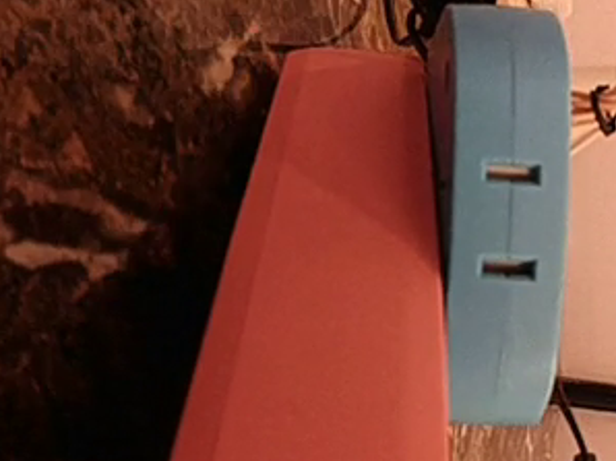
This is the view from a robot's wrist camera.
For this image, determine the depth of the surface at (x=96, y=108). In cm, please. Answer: roughly 11.2 cm
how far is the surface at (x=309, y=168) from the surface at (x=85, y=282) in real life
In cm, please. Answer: roughly 4.1 cm
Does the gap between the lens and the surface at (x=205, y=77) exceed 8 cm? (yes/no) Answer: yes
